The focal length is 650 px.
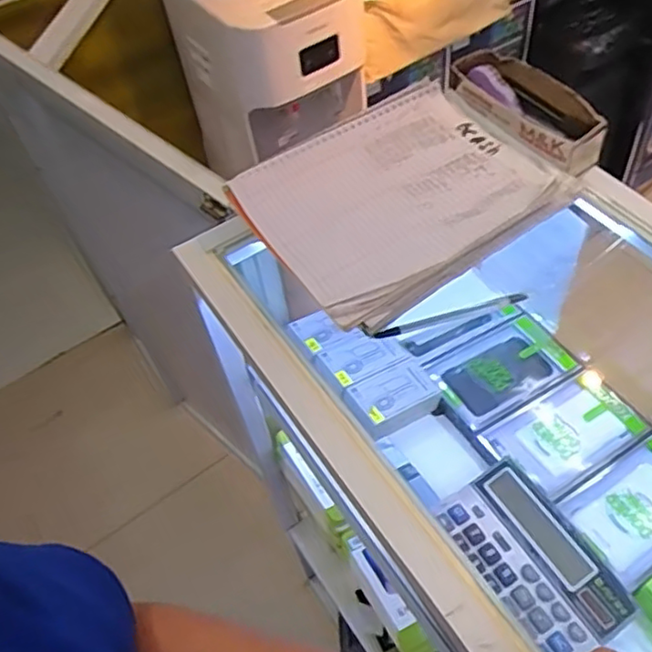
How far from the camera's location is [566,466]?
28.82 inches

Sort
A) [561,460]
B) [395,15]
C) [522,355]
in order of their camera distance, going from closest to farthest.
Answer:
[561,460], [522,355], [395,15]

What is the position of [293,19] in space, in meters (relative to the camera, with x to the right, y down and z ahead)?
(-0.058, -0.550, 1.156)

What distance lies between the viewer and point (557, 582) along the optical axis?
62.5 cm

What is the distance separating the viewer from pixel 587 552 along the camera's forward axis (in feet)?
2.086

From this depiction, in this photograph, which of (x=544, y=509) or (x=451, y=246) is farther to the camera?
(x=544, y=509)

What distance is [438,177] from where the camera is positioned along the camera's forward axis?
0.605 meters

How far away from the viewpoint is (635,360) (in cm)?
85.0

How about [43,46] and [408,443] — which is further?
[43,46]

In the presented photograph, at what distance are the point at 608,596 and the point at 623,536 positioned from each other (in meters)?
0.087

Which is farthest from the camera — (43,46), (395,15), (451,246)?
(43,46)

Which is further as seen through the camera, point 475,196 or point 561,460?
point 561,460

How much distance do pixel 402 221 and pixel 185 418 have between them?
1.372 m

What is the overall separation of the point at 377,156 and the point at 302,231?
0.111m

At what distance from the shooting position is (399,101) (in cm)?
64.8

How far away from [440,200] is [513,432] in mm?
314

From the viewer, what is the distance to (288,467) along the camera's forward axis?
37.79 inches

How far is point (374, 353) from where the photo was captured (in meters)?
0.787

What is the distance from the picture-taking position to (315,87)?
4.191ft

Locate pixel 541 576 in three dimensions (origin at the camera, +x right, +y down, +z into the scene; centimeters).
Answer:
(20.9, 24.3, 63.0)

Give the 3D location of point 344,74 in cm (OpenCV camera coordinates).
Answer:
(3.8, -51.7, 132.1)

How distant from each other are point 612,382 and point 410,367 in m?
0.298

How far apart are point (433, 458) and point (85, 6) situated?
126.6 cm
